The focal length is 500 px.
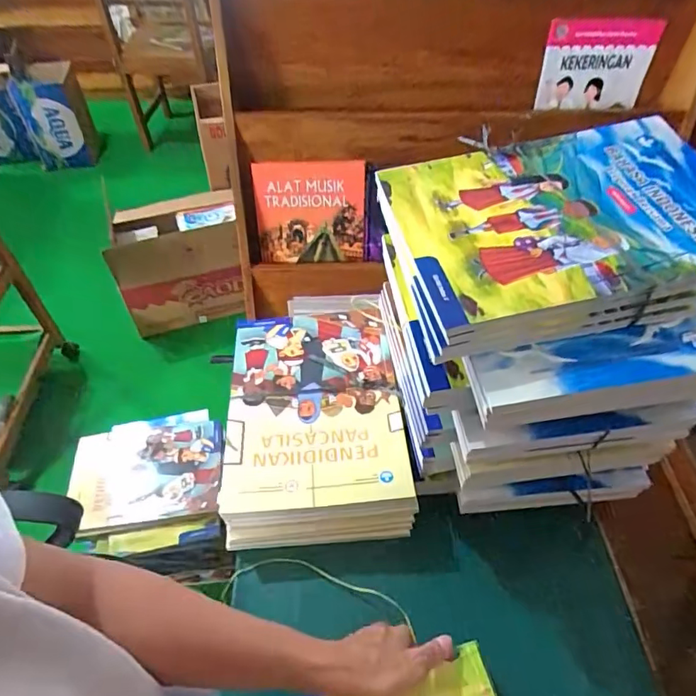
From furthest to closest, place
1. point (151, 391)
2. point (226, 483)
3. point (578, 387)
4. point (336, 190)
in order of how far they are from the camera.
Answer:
point (151, 391), point (336, 190), point (226, 483), point (578, 387)

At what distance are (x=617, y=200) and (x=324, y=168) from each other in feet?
1.94

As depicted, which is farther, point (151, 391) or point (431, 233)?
point (151, 391)

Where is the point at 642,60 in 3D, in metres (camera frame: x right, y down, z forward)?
(0.505, -0.495, 0.860)

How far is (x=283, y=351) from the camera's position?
679 millimetres

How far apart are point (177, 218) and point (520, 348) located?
1561mm

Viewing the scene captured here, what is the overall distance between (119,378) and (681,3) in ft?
5.58

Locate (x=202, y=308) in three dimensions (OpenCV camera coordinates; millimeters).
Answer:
(-494, -136, 1707)

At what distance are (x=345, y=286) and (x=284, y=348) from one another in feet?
1.26

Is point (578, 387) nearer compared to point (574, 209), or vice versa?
point (578, 387)

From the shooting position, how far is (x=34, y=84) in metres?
2.25

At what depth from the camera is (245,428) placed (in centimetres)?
59.9

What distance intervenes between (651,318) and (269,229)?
2.424 feet

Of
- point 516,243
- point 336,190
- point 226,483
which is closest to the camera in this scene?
point 516,243

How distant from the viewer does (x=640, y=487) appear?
0.55 m

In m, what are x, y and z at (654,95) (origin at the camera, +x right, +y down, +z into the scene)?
(0.548, -0.452, 0.896)

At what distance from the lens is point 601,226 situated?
1.378ft

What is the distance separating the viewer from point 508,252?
407 mm

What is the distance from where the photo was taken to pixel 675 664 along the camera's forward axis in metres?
0.90

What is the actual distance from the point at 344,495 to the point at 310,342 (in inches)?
8.95

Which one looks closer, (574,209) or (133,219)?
(574,209)

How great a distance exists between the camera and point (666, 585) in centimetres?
94.6

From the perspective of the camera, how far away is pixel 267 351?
68.2 cm
